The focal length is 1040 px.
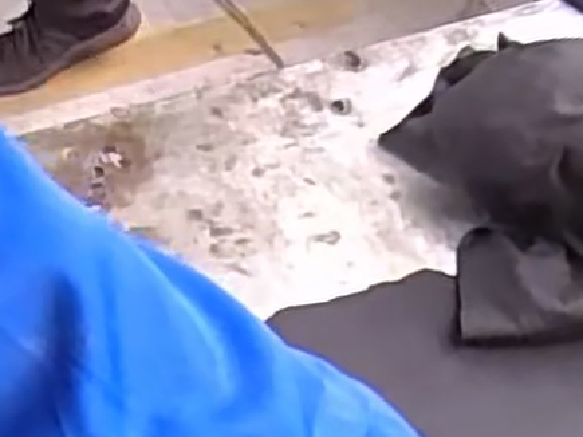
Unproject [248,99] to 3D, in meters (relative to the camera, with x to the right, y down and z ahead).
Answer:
(-0.022, -0.060, 0.534)

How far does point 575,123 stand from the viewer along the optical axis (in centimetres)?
46.3

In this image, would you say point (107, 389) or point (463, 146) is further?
point (463, 146)

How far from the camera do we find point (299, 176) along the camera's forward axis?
50.8cm

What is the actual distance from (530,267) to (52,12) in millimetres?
1145

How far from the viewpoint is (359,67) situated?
0.555 m

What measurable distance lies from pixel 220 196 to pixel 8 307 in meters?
0.220

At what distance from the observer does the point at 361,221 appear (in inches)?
19.31

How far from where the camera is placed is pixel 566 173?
45.9 centimetres

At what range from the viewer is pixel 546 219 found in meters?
0.475

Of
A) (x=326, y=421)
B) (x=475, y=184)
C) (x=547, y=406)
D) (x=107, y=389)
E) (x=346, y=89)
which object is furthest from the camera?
(x=346, y=89)

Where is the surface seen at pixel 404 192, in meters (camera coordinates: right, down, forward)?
(0.055, -0.013, 0.503)

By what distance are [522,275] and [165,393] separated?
0.210 m

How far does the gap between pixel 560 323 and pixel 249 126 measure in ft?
0.607

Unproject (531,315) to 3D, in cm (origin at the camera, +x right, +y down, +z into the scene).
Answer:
(10.3, 4.2, 44.1)

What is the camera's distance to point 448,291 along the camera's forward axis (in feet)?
1.523

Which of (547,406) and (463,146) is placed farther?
(463,146)

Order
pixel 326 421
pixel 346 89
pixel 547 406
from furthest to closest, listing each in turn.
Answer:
pixel 346 89 > pixel 547 406 > pixel 326 421

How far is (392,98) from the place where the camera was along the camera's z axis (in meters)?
0.541

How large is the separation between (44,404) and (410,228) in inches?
9.43

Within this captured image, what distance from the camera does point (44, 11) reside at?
1465 millimetres

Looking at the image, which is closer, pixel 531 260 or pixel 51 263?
pixel 51 263

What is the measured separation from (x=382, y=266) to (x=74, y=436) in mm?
223
